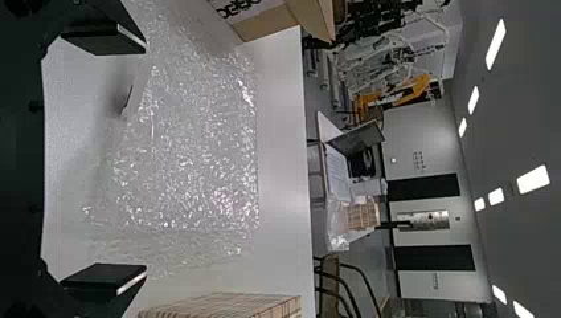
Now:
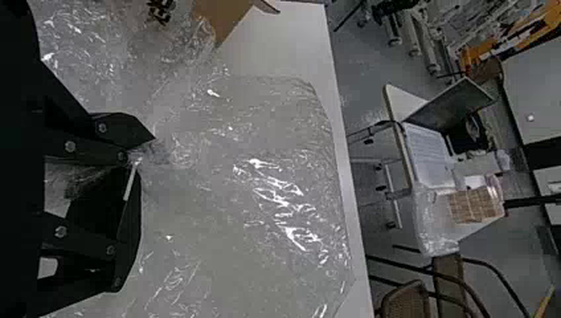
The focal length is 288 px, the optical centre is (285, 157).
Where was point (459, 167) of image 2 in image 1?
[354, 187]
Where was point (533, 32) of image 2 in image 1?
[404, 95]
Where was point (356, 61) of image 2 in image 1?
hidden
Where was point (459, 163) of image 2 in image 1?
[354, 184]
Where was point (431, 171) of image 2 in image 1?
[338, 186]
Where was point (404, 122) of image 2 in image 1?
[326, 144]
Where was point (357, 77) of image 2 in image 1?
hidden
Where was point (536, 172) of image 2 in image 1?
[391, 204]
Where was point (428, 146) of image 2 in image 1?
[338, 166]
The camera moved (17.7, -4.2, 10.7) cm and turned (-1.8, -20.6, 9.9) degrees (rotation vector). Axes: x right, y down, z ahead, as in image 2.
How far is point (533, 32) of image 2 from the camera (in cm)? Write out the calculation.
Match in image 1: (404, 95)
Lens distortion: small
Corrected for the turn = (404, 95) rotated by (1.8, 20.6, -9.9) degrees = (537, 33)
Disparity in x = 537 - 533 = 4 px, too small to triangulate
Depth ≈ 486.1 cm
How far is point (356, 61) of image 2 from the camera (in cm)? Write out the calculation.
Match in image 1: hidden, so can't triangulate
Depth ≈ 260.0 cm
